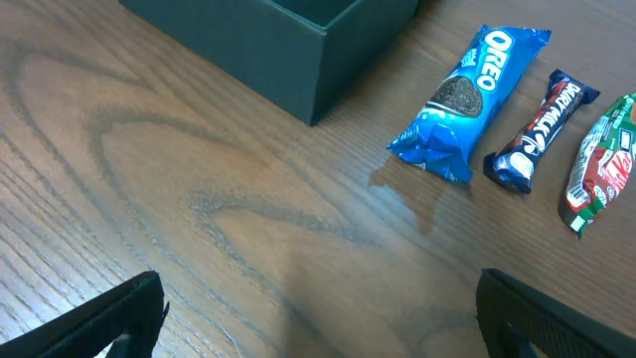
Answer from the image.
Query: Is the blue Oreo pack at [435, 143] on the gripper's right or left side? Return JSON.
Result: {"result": "right"}
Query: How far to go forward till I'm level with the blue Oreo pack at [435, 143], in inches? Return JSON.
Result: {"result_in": 4.9}
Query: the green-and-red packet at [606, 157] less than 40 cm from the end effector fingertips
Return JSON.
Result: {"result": true}
